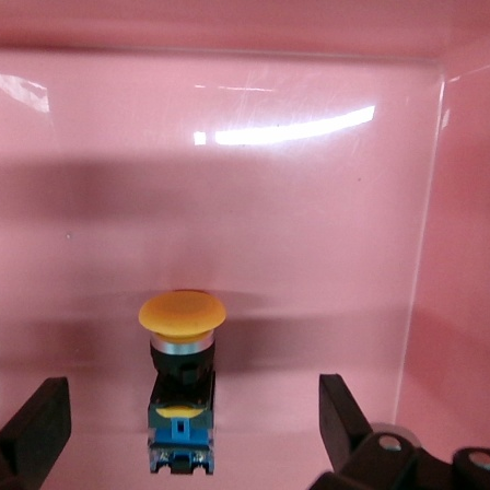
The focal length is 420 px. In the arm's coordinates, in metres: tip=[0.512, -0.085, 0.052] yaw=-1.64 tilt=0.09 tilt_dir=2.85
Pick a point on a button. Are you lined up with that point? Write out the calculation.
Button: at (182, 393)
Spot straight below the gripper: (198, 355)
Error right in the image ≈ -0.008 m
Error up in the image ≈ -0.019 m
Image right, in the arm's axes = (cos(yaw), sin(yaw)) = (cos(-1.64), sin(-1.64)) = (-0.069, -0.998)
Image up, in the arm's axes = (-sin(yaw), cos(yaw)) = (0.998, -0.069)
Move = error right × image right + error up × image up = -0.008 × (-0.069, -0.998) + (-0.019) × (0.998, -0.069) = (-0.018, 0.009) m
Target = tip + move = (0.512, -0.085) + (-0.018, 0.009) = (0.494, -0.076) m
Length of the move = √((-0.018)² + 0.009²) = 0.02012 m
Lined up (within 0.02 m)? 0.02012 ≥ 0.02, so no
